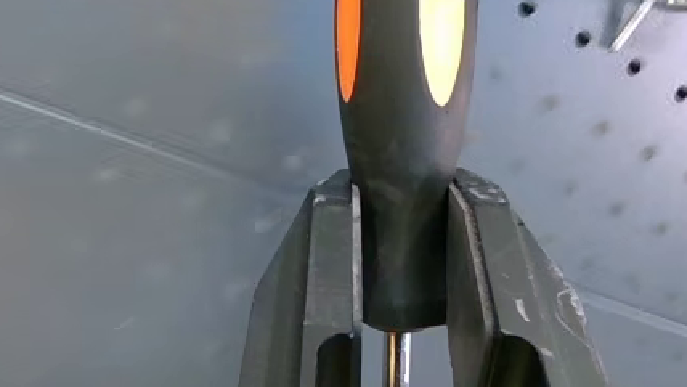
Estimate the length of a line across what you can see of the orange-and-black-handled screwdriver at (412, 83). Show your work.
Actual size ≈ 2.4 cm
Edge pixels: (337, 83), (471, 83)
Size in the image = 471 − 337 = 134 px
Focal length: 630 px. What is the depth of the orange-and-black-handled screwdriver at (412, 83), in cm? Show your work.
Distance = focal length × actual size ÷ size in the image = 630 × 2.4 ÷ 134 = 11.3 cm
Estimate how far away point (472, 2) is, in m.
0.112
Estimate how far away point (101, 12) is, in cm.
16.8
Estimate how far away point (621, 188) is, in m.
0.233
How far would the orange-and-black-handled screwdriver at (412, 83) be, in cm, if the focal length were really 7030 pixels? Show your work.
Distance = focal length × actual size ÷ size in the image = 7030 × 2.4 ÷ 134 = 125.9 cm
